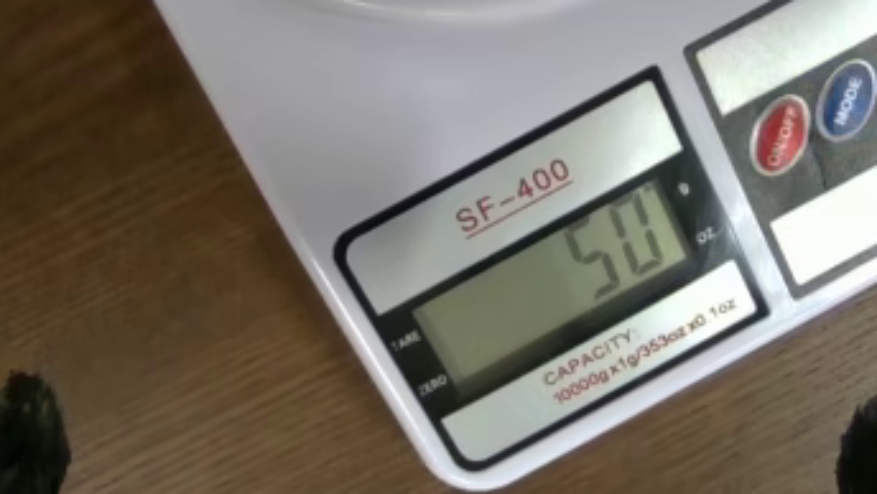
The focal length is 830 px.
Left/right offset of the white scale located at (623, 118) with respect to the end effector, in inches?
Taken left-right from the claw, the white scale located at (623, 118) is located 1.1 in to the right.
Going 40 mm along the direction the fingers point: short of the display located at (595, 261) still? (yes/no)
Yes.
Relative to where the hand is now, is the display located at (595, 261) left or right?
In this image, the display located at (595, 261) sits on the gripper's right.
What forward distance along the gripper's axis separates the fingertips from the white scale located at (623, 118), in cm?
Along the tool axis, the white scale located at (623, 118) sits beyond the tool tip by 6.8 cm.
